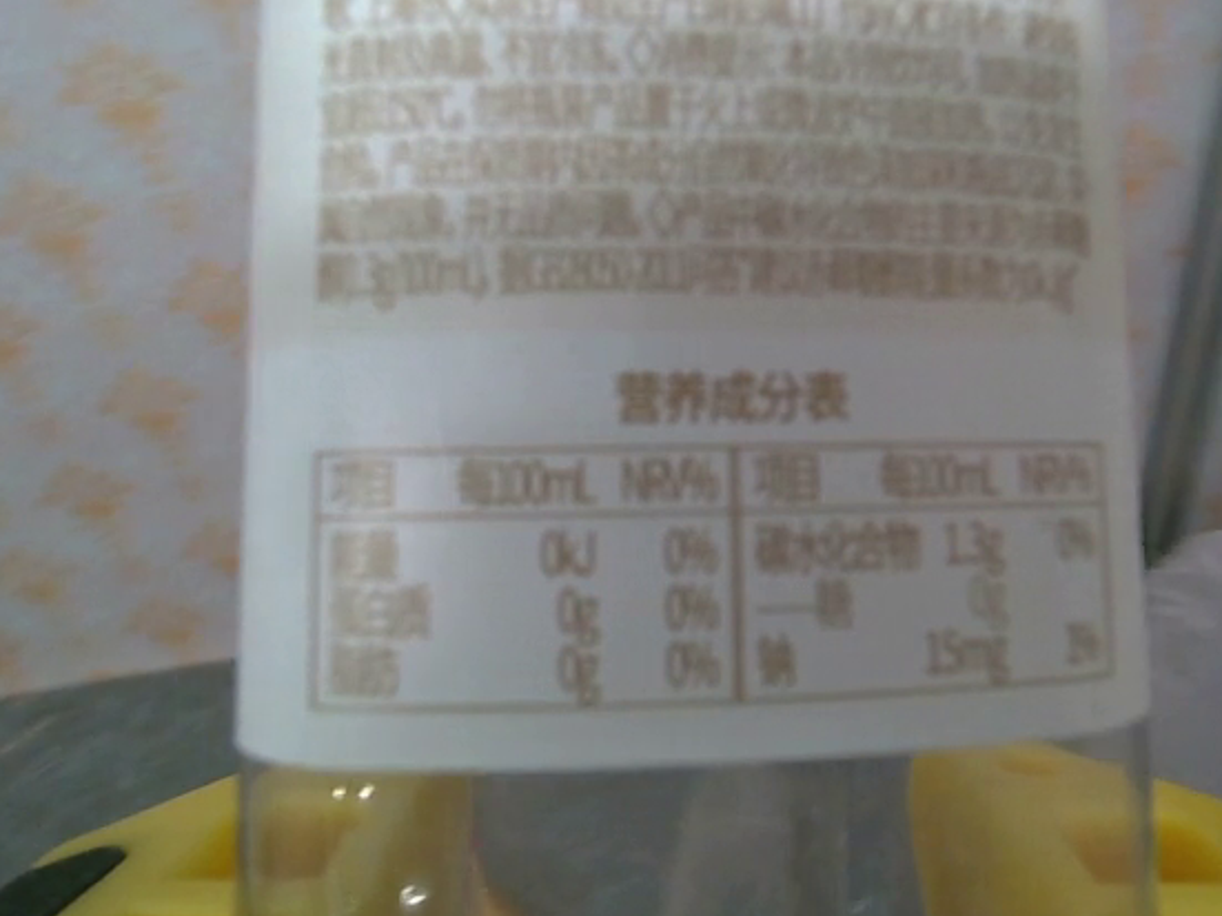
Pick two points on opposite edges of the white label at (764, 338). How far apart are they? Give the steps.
True size ≈ 6.8 cm
Edges: (253, 338), (1123, 338)
Apparent size = 1123 − 253 = 870 px
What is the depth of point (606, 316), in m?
0.059
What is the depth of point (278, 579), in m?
0.060
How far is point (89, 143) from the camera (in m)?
0.477
